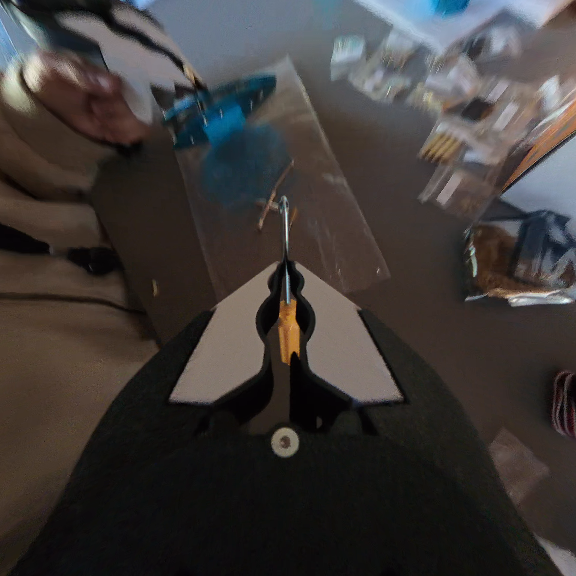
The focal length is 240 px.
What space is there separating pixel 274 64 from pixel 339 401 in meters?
0.406

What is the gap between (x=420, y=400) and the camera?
6.4 centimetres

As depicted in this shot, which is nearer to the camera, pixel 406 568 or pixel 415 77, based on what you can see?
pixel 406 568

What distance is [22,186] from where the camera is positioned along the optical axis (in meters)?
0.250

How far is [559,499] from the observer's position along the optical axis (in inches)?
7.15

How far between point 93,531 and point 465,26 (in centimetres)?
48.3

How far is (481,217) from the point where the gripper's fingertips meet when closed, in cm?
21.2

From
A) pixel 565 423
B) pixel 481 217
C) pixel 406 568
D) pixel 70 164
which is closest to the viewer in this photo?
pixel 406 568

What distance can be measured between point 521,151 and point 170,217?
374 mm

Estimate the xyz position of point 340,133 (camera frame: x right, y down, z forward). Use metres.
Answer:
(0.061, -0.177, 0.277)

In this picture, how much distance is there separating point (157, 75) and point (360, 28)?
283mm

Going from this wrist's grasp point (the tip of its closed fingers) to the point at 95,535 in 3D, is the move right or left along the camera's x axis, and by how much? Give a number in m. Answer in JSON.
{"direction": "left", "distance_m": 0.031}

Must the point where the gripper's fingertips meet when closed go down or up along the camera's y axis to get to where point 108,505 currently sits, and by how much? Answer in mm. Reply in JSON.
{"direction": "down", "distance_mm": 54}

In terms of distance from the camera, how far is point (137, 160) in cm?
30.8

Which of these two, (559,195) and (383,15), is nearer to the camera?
(559,195)

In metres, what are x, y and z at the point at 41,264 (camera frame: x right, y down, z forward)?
(-0.221, -0.021, 0.217)

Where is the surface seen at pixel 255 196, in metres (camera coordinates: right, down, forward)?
(-0.037, -0.104, 0.274)

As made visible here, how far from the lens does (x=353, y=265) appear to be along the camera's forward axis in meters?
0.242

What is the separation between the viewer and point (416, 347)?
218 millimetres

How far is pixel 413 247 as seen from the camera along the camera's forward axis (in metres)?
0.237

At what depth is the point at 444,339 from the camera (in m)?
0.216

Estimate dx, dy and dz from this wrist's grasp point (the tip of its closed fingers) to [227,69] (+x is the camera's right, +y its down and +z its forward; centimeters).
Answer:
(-8.0, -27.7, 17.0)

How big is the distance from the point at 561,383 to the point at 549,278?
0.083 meters

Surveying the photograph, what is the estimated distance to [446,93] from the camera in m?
0.263

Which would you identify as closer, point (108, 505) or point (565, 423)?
point (108, 505)

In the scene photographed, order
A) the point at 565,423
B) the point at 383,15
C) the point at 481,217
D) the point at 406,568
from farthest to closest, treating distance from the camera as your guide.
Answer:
1. the point at 383,15
2. the point at 481,217
3. the point at 565,423
4. the point at 406,568

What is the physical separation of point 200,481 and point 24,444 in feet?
0.636
